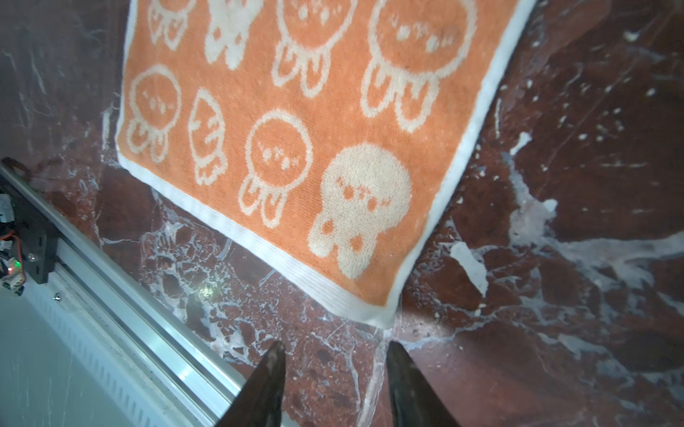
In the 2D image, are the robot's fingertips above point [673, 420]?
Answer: Yes.
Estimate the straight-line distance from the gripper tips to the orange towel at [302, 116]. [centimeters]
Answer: 11.7cm.
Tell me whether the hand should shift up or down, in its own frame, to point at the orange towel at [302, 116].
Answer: Up.
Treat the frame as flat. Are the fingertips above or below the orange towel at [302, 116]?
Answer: Below.
